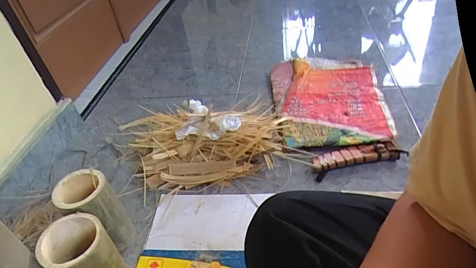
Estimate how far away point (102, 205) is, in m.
0.617
